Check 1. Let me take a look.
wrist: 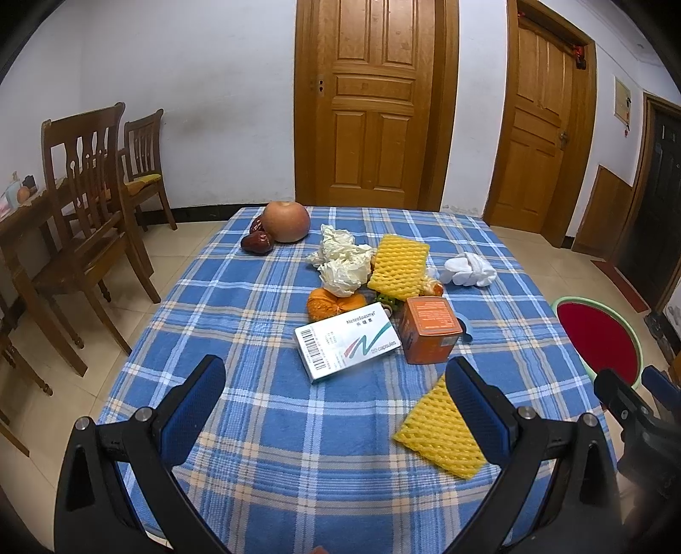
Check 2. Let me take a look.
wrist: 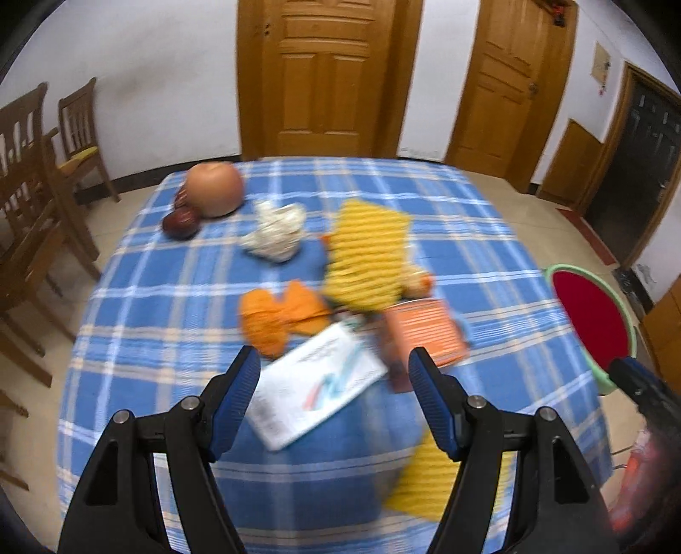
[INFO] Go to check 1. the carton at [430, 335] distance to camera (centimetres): 20.8
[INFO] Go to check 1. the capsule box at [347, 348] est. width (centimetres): 4.7
